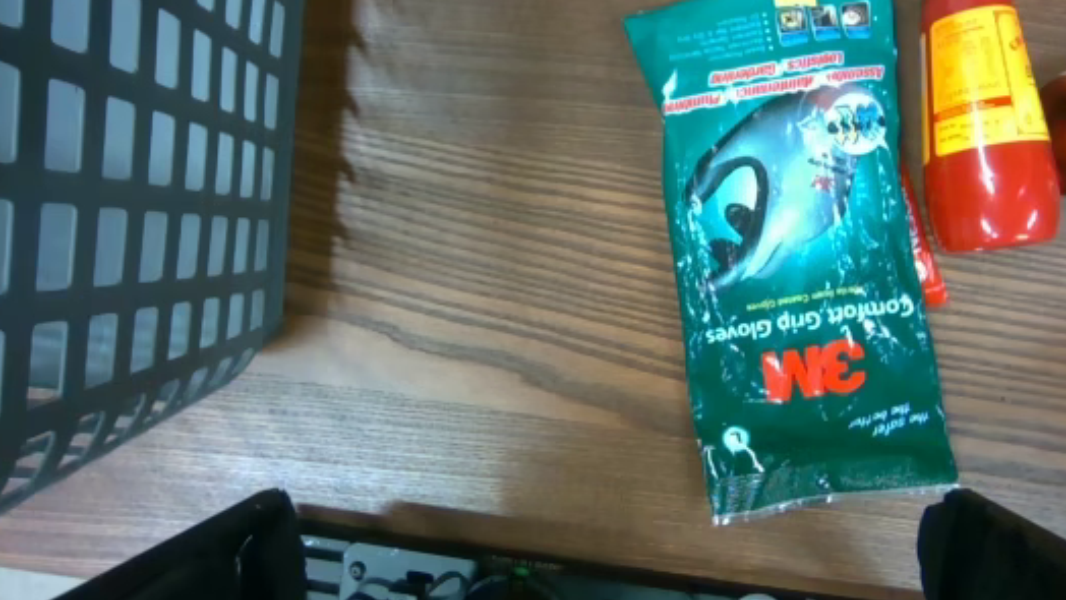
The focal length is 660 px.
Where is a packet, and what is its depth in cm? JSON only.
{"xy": [767, 55], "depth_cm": 33.9}
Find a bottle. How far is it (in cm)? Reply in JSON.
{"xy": [989, 157], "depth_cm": 32.1}
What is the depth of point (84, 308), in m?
0.21
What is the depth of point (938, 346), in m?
0.38
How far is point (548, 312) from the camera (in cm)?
38.5
